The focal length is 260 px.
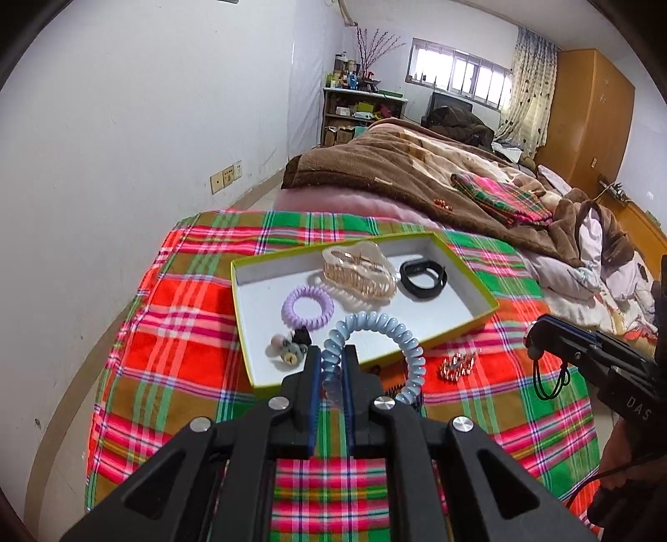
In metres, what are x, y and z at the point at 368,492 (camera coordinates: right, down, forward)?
(0.030, 0.156, 0.148)

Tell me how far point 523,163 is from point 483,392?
8.435 feet

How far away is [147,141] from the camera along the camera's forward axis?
59.4 cm

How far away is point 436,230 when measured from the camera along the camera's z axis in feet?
1.363

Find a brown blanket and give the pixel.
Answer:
(396,175)

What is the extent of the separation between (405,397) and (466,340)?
0.622 feet

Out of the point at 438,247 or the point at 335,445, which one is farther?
the point at 438,247

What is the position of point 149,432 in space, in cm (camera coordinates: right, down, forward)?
(-15.1, 12.3, 15.0)

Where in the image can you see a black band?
[423,277]

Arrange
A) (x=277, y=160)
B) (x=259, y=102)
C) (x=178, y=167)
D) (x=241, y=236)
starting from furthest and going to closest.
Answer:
(x=277, y=160), (x=259, y=102), (x=178, y=167), (x=241, y=236)

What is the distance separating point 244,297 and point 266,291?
25 mm

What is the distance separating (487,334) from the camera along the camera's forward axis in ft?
0.864

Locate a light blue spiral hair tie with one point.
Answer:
(400, 329)

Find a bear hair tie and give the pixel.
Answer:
(287, 350)

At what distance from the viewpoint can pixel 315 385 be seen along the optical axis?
0.092m

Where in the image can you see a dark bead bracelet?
(392, 392)

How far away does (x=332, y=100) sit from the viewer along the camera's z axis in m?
1.902

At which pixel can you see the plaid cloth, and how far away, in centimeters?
(183,333), 22.3 centimeters

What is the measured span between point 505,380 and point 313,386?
0.804 feet

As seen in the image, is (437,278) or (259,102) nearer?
(437,278)

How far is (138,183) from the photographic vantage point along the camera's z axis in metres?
0.634

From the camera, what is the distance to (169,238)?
336 millimetres

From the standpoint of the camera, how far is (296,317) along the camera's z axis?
0.821 ft
